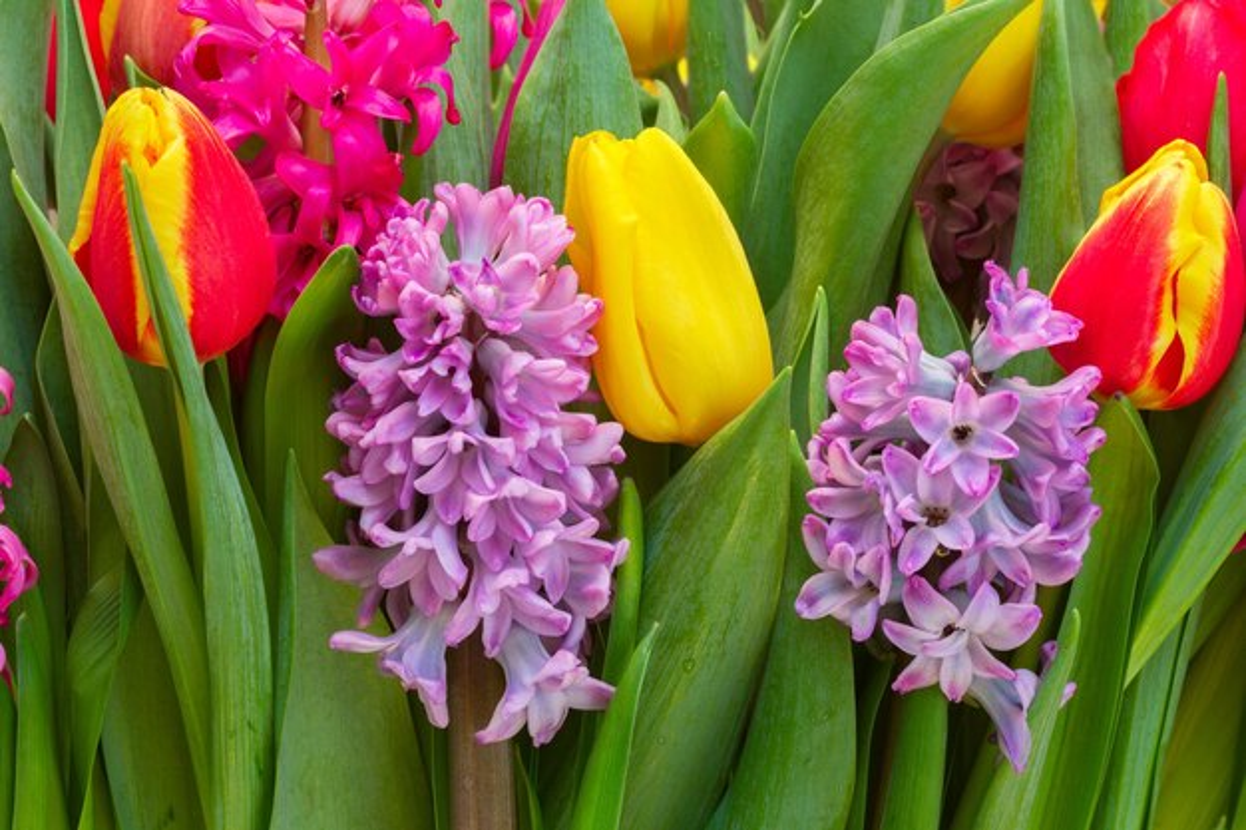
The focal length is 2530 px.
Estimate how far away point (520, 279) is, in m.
0.477
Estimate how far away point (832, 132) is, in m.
0.545
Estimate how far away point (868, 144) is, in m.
0.542
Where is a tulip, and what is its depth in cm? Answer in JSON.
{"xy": [665, 289], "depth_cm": 50.2}
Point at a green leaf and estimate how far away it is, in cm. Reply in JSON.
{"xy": [132, 480], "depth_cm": 50.6}
